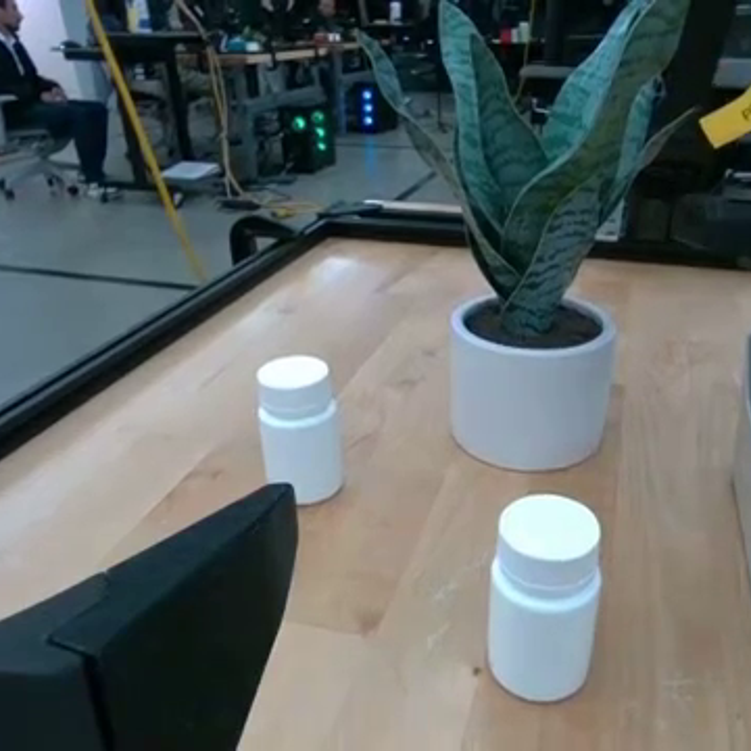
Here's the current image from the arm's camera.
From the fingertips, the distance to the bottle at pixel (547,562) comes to 12.6 cm.
